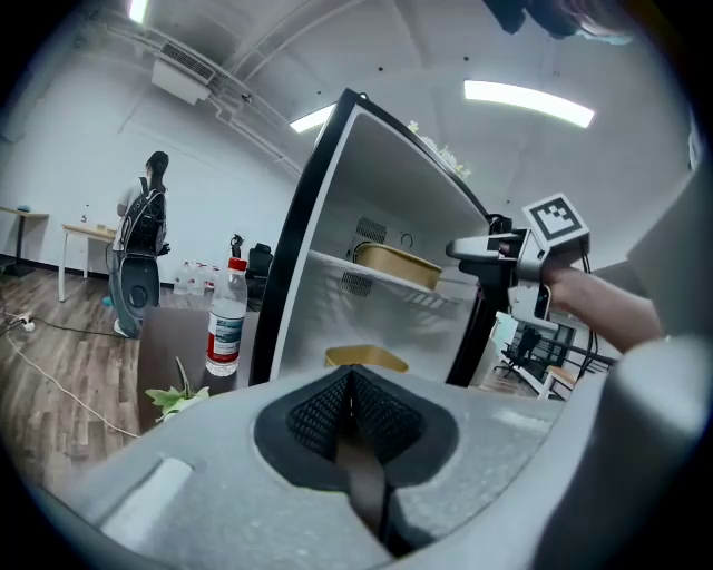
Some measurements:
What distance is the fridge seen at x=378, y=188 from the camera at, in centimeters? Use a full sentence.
The z-distance from the camera to the fridge seen at x=378, y=188 is 32 cm.

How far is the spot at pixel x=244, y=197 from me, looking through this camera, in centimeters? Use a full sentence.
From the viewpoint of this photo, the spot at pixel x=244, y=197 is 267 cm away.

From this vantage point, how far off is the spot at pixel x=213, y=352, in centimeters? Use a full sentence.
In this image, the depth of the spot at pixel x=213, y=352 is roughly 24 cm.

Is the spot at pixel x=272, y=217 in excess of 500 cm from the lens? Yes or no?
no

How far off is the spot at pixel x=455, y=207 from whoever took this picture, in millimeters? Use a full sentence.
The range from the camera to the spot at pixel x=455, y=207 is 306 mm.

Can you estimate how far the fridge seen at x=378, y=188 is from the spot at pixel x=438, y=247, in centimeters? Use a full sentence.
A straight line from the spot at pixel x=438, y=247 to the fridge seen at x=378, y=188 would be 24 cm long.

